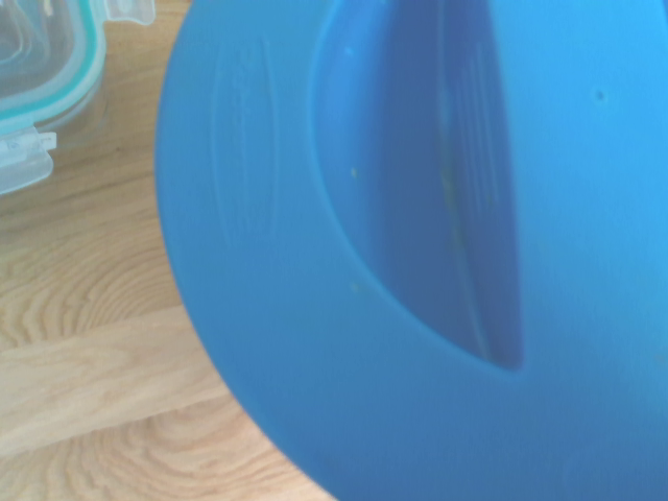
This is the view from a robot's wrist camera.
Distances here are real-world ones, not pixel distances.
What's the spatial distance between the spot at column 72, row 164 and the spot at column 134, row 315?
0.093 m

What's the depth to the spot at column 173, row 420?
0.322 m

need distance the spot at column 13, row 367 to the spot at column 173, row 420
0.086 m

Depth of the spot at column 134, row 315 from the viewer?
0.334 m

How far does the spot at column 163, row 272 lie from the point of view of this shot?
0.340 m

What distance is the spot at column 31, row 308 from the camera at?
0.332 m

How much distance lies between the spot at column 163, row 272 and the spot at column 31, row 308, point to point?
0.069 m

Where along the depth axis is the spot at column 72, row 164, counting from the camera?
0.353 m

